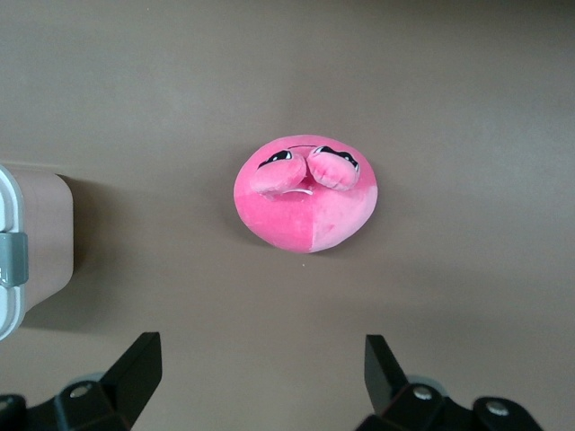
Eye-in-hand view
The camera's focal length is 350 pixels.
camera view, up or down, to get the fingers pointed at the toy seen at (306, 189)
In the wrist camera image, pointing straight at the toy seen at (306, 189) requires the gripper to move up.

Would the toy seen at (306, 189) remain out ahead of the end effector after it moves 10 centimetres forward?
Yes.

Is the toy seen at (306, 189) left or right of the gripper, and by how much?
The lateral offset of the toy seen at (306, 189) from the gripper fingertips is 3.2 centimetres to the right.

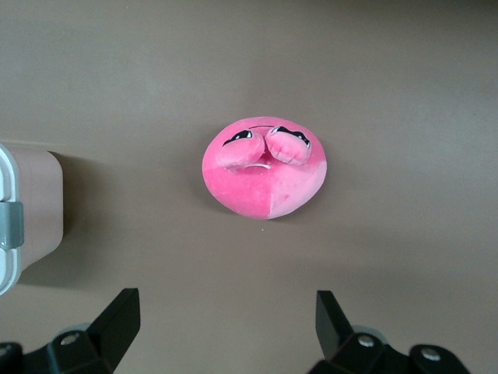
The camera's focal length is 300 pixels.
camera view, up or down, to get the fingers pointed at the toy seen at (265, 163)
In the wrist camera image, pointing straight at the toy seen at (265, 163) requires the gripper to move up.

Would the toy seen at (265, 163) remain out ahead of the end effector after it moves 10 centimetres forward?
Yes.

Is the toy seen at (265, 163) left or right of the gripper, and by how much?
The lateral offset of the toy seen at (265, 163) from the gripper fingertips is 3.2 centimetres to the right.

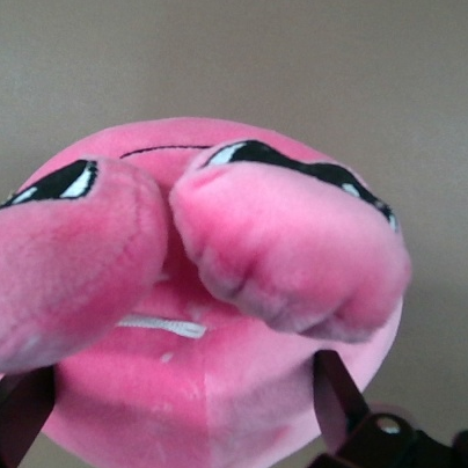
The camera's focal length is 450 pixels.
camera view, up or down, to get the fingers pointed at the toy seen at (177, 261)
In the wrist camera image, pointing straight at the toy requires the gripper to move up.

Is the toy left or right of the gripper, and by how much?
The lateral offset of the toy from the gripper fingertips is 0.1 centimetres to the left.

